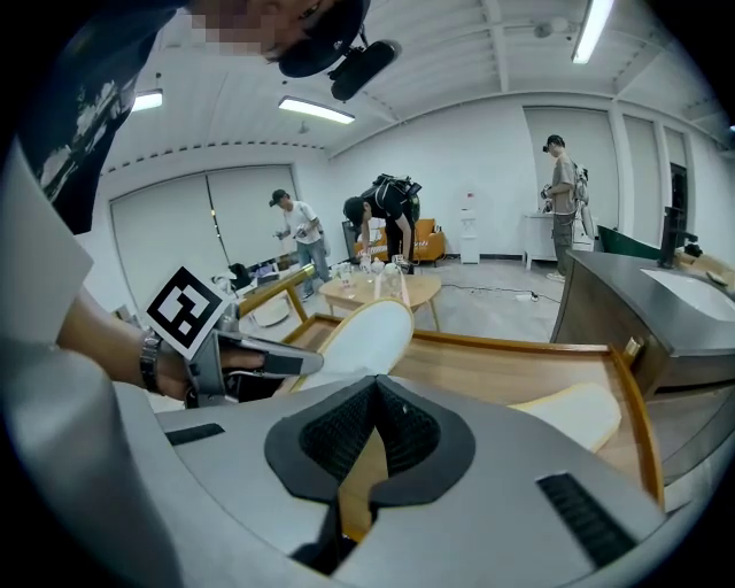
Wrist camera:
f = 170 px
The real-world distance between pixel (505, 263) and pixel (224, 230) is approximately 4.6m.
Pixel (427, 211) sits 2.9m from the camera.
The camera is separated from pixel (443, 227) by 2.9m.
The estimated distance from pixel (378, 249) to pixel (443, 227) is 1.3m.
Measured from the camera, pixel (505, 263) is 2.3m away.
